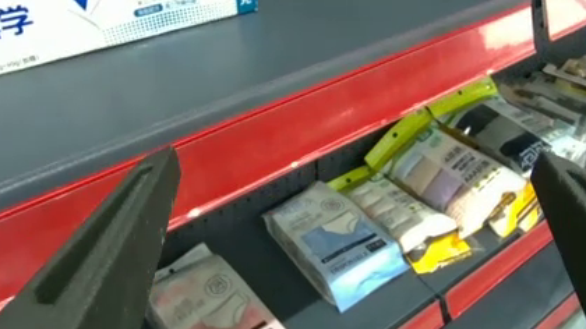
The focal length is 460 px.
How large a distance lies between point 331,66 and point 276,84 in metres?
0.04

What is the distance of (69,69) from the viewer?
291 mm

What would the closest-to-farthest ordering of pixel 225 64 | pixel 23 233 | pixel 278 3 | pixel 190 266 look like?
pixel 23 233 < pixel 225 64 < pixel 278 3 < pixel 190 266

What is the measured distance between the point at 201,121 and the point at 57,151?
6.8cm

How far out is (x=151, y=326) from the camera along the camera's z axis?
61.8 centimetres

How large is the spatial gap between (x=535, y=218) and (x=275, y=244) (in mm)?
415

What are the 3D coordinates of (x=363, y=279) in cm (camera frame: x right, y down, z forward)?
(9.8, 16.0, 61.6)

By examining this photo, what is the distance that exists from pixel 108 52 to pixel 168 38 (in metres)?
0.04

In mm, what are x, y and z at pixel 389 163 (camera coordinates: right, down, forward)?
(173, 0, 802)

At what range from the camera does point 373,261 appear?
0.62 metres

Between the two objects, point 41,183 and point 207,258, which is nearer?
point 41,183

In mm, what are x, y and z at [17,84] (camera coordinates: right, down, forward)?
(-163, -47, 281)

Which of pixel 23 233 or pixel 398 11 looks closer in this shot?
pixel 23 233

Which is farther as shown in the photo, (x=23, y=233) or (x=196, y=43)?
(x=196, y=43)

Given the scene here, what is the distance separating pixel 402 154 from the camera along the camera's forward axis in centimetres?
79.1

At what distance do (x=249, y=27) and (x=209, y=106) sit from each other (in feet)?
0.33

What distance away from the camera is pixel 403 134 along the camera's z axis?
811mm

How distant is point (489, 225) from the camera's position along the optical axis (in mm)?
705

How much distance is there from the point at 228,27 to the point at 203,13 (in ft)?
0.07

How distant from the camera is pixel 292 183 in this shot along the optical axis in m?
0.79

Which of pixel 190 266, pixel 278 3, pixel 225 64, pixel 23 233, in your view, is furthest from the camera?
pixel 190 266

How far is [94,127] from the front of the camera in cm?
23.7

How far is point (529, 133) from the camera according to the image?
71.9cm
